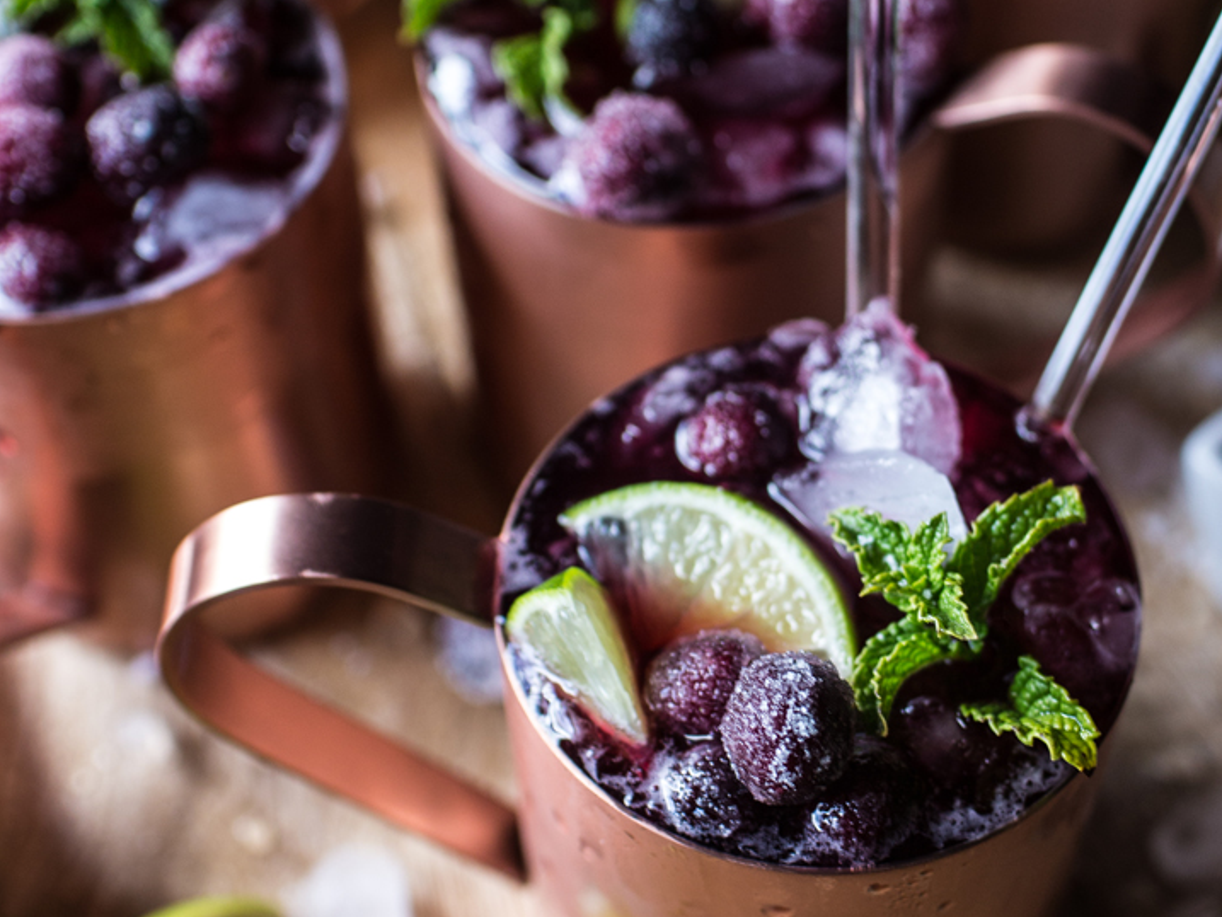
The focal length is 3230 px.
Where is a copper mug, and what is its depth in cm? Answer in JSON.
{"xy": [636, 888], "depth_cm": 41.5}
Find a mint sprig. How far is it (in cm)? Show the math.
Location: (962, 611)
Opposite edges: (876, 512), (1079, 771)
Size in the image = sqrt((1079 - 876)^2 + (771 - 512)^2) = 329 px
True size ≈ 4.1 cm
Depth = focal length * true size / size in the image = 3230 * 4.1 / 329 = 40.3 cm
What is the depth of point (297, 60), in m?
0.488
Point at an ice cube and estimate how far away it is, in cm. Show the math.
Location: (870, 490)
Opposite edges: (771, 484), (955, 495)
Size in the image = sqrt((955 - 771)^2 + (495 - 484)^2) = 184 px
True size ≈ 2.4 cm
Depth = focal length * true size / size in the image = 3230 * 2.4 / 184 = 42.1 cm
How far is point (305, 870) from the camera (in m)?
0.502
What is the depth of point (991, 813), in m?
0.399
